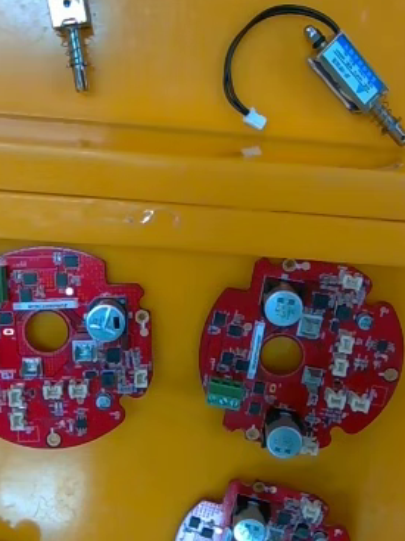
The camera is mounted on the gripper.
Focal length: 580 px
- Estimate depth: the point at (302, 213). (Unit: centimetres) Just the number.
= 18.9
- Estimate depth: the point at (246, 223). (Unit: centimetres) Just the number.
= 18.8
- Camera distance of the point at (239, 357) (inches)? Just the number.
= 10.5
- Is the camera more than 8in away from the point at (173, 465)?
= Yes.
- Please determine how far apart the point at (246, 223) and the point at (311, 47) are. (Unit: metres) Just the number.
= 0.094
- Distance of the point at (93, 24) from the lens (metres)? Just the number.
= 0.227
